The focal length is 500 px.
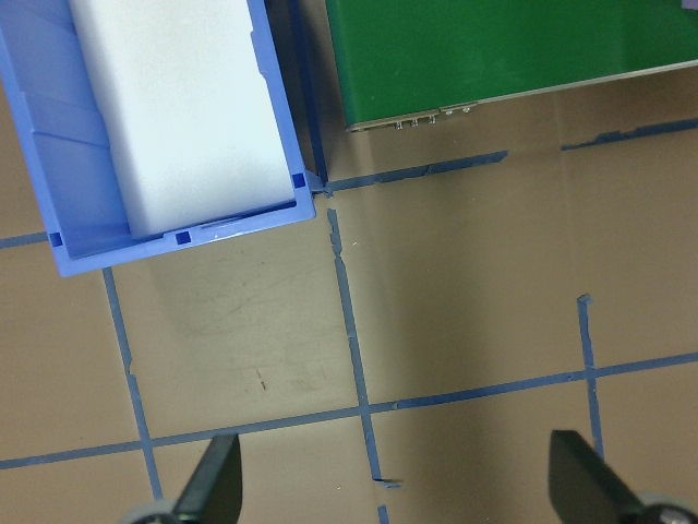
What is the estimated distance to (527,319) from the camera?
20.73 inches

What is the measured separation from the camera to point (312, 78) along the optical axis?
1.629 feet

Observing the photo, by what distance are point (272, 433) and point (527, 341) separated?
0.960 ft

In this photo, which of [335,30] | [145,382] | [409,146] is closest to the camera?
[335,30]

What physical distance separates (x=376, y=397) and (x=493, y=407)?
126 mm

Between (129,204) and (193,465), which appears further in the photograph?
(193,465)

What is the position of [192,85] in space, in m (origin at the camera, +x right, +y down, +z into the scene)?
(-0.156, -0.171, 0.488)

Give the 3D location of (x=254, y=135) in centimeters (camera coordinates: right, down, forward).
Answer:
(-9.6, -12.3, 49.1)

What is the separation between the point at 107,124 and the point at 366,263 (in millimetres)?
291

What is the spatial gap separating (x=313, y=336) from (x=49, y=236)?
10.26 inches

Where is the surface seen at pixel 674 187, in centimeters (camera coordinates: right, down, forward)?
(32.0, -7.5, 50.2)

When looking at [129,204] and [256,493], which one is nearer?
[129,204]

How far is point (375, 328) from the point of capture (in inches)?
20.97

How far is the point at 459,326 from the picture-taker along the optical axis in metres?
0.530

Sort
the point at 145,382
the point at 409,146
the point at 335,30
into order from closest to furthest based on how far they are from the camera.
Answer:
the point at 335,30 < the point at 409,146 < the point at 145,382

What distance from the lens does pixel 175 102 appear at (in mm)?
491

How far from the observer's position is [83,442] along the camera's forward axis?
56.2 cm

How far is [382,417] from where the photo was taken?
0.547 meters

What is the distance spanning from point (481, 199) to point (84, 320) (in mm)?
437

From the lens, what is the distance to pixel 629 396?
1.757 feet

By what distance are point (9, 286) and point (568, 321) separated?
23.33 inches

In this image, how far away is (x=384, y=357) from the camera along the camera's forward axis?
0.537 meters

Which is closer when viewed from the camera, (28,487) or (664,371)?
(664,371)
